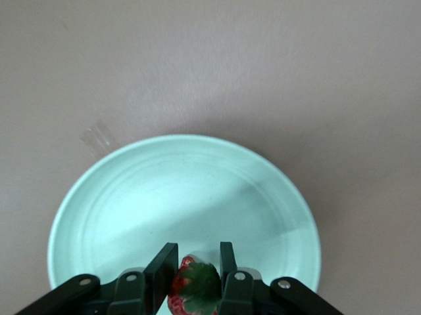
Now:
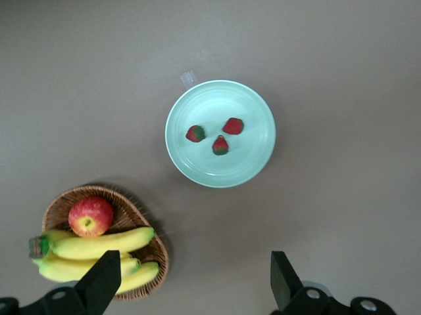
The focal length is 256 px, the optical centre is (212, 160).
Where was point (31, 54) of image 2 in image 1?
out of view
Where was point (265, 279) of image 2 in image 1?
out of view
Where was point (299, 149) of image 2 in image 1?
[376, 261]
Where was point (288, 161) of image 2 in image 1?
[354, 289]
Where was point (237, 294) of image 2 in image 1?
out of view
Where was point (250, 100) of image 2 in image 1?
[249, 171]
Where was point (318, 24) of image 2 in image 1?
out of view
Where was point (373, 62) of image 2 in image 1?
out of view
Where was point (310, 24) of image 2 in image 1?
out of view
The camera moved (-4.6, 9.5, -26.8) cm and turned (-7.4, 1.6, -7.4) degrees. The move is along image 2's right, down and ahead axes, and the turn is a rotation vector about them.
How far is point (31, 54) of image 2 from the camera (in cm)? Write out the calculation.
Match in image 1: out of view, so can't triangulate
Depth by eye ≈ 44.0 cm
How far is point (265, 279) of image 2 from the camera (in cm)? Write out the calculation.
Match in image 1: out of view, so can't triangulate
Depth by eye ≈ 58.0 cm
